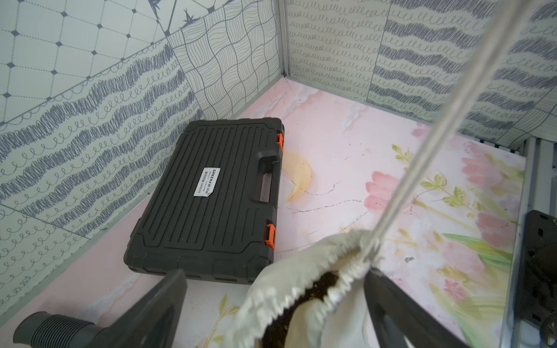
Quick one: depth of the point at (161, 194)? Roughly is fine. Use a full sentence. From where the picture was taken, the point at (161, 194) is about 0.42 m away.
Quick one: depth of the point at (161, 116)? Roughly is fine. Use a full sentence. From where the picture was taken, the point at (161, 116) is about 0.50 m away.
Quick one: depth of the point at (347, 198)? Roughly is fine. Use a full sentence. From where the picture was taken, the point at (347, 198) is about 0.45 m away.
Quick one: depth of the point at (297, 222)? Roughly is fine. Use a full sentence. From where the picture was taken, the point at (297, 222) is about 0.43 m away.
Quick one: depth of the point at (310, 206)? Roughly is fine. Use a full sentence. From where the picture was taken, the point at (310, 206) is about 0.45 m away.
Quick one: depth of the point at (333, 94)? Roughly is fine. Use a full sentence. From where the picture was taken, the point at (333, 94) is about 0.66 m away.
